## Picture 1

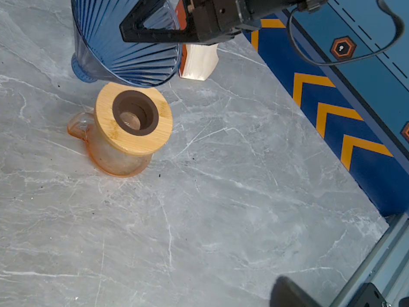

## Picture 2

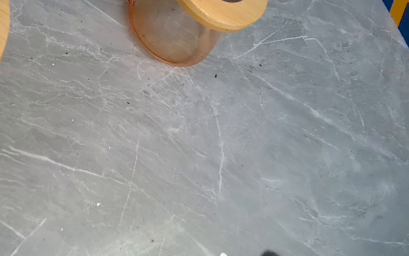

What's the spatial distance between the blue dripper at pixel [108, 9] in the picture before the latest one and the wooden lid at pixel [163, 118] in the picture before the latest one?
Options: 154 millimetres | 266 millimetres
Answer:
154 millimetres
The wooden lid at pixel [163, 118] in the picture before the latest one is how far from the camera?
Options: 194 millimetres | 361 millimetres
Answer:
361 millimetres
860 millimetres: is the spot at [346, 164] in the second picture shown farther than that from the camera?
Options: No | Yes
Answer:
No
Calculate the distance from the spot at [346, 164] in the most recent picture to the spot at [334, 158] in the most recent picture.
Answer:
18 millimetres.
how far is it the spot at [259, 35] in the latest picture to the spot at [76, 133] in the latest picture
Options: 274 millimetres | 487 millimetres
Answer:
274 millimetres
